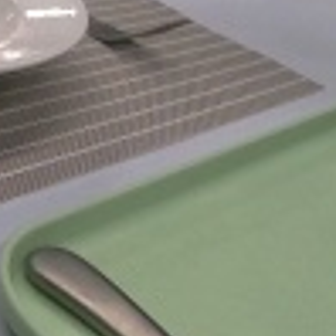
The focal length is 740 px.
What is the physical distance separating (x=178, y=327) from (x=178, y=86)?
190 mm

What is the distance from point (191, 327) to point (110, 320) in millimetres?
30

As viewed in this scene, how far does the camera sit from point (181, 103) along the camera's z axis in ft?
1.246

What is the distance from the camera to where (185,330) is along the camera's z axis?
231 mm

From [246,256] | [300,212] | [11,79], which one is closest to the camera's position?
[246,256]

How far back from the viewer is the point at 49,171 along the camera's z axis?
287mm

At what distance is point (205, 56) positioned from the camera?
449 mm

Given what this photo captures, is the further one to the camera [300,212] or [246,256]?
[300,212]

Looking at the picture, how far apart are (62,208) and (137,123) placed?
8.6cm

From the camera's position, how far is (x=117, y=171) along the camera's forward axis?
30.4cm

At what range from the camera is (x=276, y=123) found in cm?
39.4

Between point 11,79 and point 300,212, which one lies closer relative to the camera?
point 300,212

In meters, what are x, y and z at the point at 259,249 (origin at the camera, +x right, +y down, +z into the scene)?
(0.031, 0.030, 0.285)

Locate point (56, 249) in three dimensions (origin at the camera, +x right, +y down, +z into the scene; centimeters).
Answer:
(-3.5, 2.6, 23.2)

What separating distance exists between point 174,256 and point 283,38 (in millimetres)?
286

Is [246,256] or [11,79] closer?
[246,256]

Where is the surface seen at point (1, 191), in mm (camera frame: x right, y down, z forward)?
(-60, 9, 265)

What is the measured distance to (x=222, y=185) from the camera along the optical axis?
0.315 meters

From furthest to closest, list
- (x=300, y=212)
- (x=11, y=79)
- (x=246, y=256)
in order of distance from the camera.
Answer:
(x=11, y=79)
(x=300, y=212)
(x=246, y=256)

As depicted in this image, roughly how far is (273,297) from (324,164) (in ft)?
0.376

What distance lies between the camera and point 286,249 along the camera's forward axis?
29.0 centimetres

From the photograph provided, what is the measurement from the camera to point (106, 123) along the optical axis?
0.336m

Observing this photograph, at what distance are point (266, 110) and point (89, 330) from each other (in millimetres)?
219
